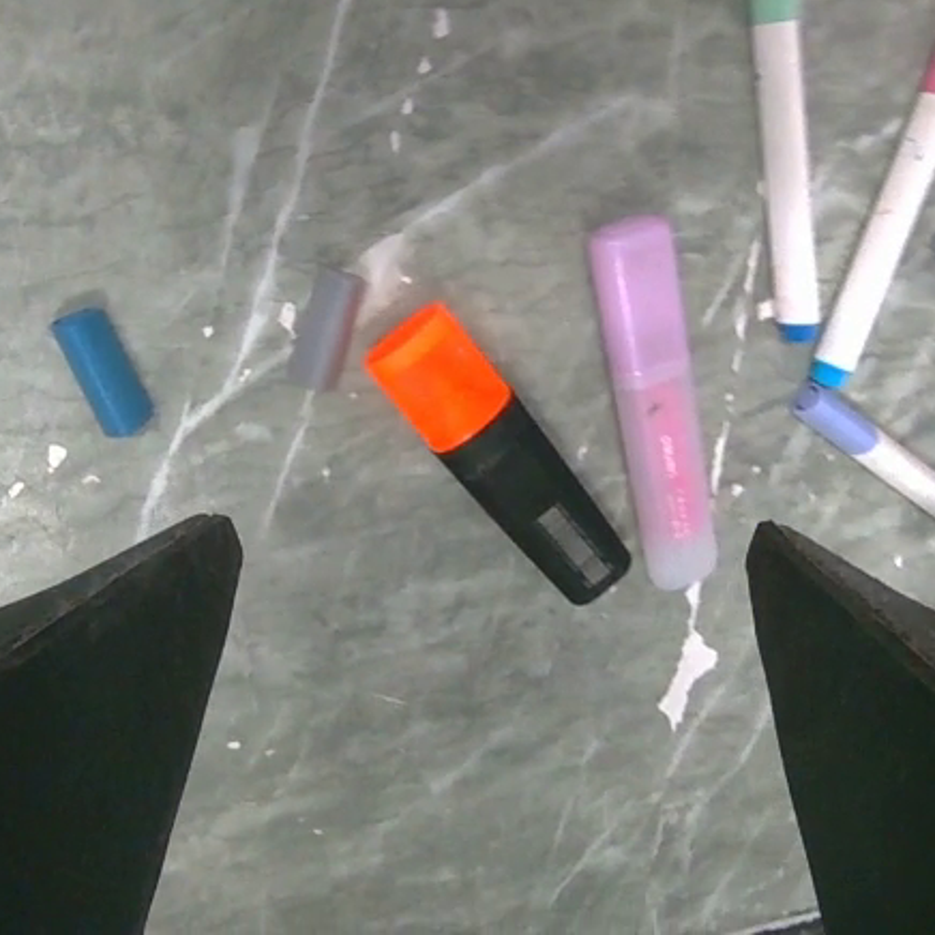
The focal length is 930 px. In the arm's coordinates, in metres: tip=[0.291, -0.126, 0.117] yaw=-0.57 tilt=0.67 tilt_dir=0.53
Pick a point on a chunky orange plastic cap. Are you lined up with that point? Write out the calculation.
Chunky orange plastic cap: pixel (434, 372)
Spot straight below the gripper: (376, 382)
Error right in the image ≈ 0.014 m
Error up in the image ≈ 0.003 m
Image right, in the arm's axes = (cos(yaw), sin(yaw)) = (cos(-0.57), sin(-0.57)) = (0.842, -0.540)
Image up, in the arm's axes = (-sin(yaw), cos(yaw)) = (0.540, 0.842)
Move = error right × image right + error up × image up = 0.014 × (0.842, -0.540) + 0.003 × (0.540, 0.842) = (0.013, -0.005) m
New position = tip + move = (0.291, -0.126) + (0.013, -0.005) = (0.304, -0.131) m
Length of the move = √(0.013² + (-0.005)²) = 0.014 m
Lined up (within 0.02 m)? 0.014 < 0.02, so yes
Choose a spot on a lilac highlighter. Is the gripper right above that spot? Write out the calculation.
Lilac highlighter: pixel (629, 247)
Spot straight below the gripper: (376, 382)
Error right in the image ≈ 0.067 m
Error up in the image ≈ 0.034 m
Image right, in the arm's axes = (cos(yaw), sin(yaw)) = (cos(-0.57), sin(-0.57)) = (0.842, -0.540)
Image up, in the arm's axes = (-sin(yaw), cos(yaw)) = (0.540, 0.842)
Move = error right × image right + error up × image up = 0.067 × (0.842, -0.540) + 0.034 × (0.540, 0.842) = (0.075, -0.008) m
New position = tip + move = (0.291, -0.126) + (0.075, -0.008) = (0.366, -0.134) m
Length of the move = √(0.075² + (-0.008)²) = 0.075 m
Lined up (within 0.02 m)? 0.075 ≥ 0.02, so no
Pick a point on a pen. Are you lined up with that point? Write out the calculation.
Pen: pixel (830, 419)
Spot straight below the gripper: (376, 382)
Error right in the image ≈ 0.145 m
Error up in the image ≈ -0.024 m
Image right, in the arm's axes = (cos(yaw), sin(yaw)) = (cos(-0.57), sin(-0.57)) = (0.842, -0.540)
Image up, in the arm's axes = (-sin(yaw), cos(yaw)) = (0.540, 0.842)
Move = error right × image right + error up × image up = 0.145 × (0.842, -0.540) + (-0.024) × (0.540, 0.842) = (0.109, -0.099) m
New position = tip + move = (0.291, -0.126) + (0.109, -0.099) = (0.400, -0.225) m
Length of the move = √(0.109² + (-0.099)²) = 0.147 m
Lined up (within 0.02 m)? 0.147 ≥ 0.02, so no
